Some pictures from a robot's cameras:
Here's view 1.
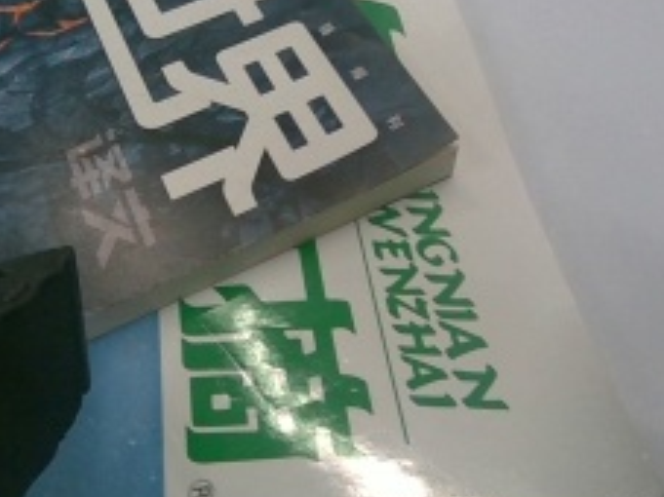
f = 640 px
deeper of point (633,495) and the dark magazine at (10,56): The dark magazine at (10,56).
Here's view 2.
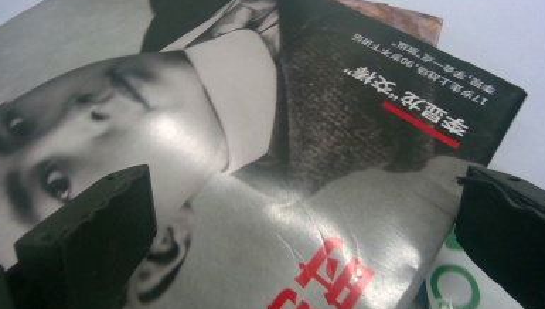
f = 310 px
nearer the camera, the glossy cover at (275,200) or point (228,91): The glossy cover at (275,200).
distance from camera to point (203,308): 8 centimetres.
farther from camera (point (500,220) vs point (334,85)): Point (334,85).
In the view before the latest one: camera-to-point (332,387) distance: 11 centimetres.
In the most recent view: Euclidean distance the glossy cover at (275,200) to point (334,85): 5 centimetres.
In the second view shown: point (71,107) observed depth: 11 centimetres.
